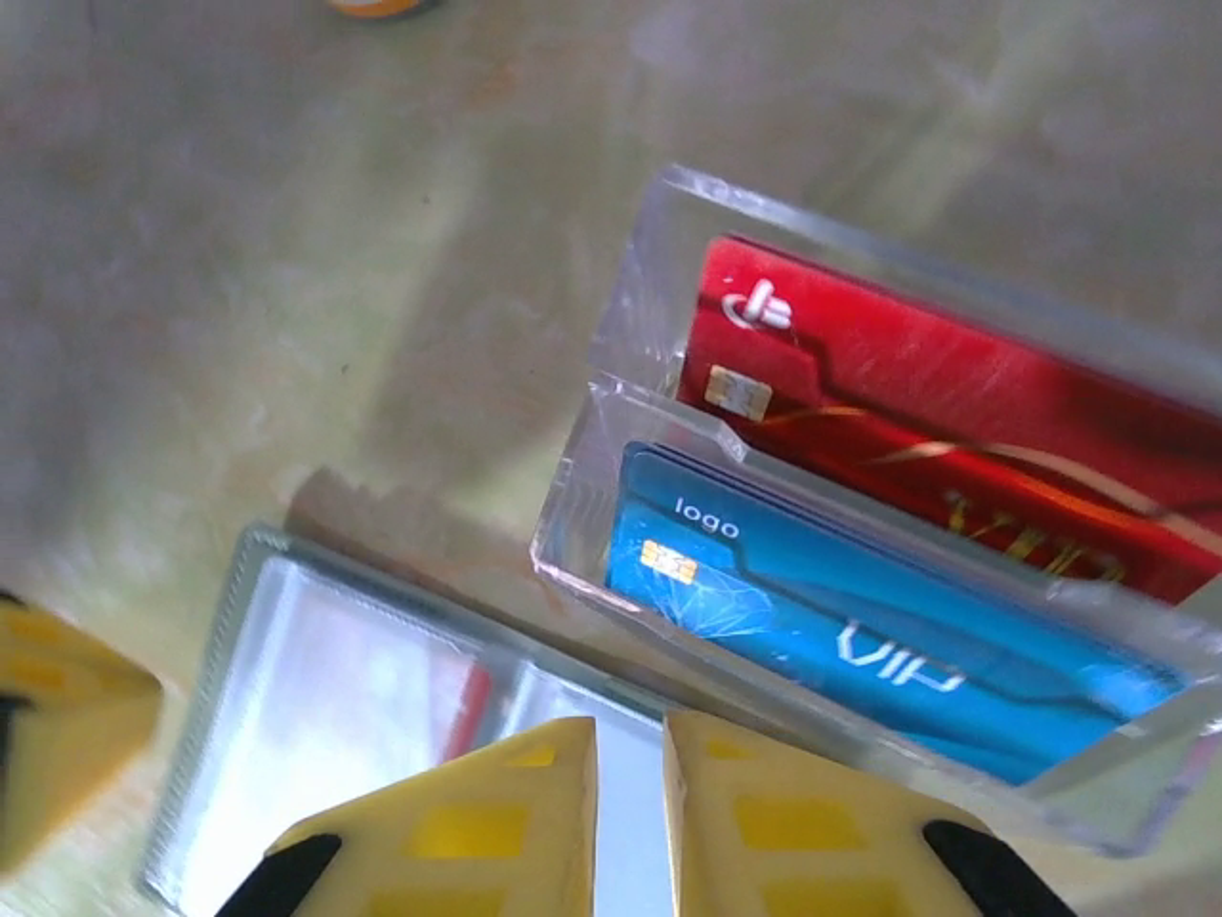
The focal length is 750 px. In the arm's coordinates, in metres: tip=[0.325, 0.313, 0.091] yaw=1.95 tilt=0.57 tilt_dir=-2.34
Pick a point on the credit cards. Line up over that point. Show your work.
Credit cards: at (860, 612)
Spot straight below the gripper: (715, 647)
Gap right in the image ≈ 0.030 m
Gap up in the image ≈ 0.012 m
Image right, in the arm's axes = (cos(yaw), sin(yaw)) = (cos(1.95), sin(1.95)) = (-0.370, 0.929)
Image up, in the arm's axes = (-sin(yaw), cos(yaw)) = (-0.929, -0.370)
Move = gap right × image right + gap up × image up = 0.030 × (-0.370, 0.929) + 0.012 × (-0.929, -0.370) = (-0.022, 0.023) m
Goal = tip + move = (0.325, 0.313) + (-0.022, 0.023) = (0.303, 0.336) m
Length of the move = √((-0.022)² + 0.023²) = 0.032 m
Lined up before moving (within 0.02 m)? 0.032 ≥ 0.02, so no
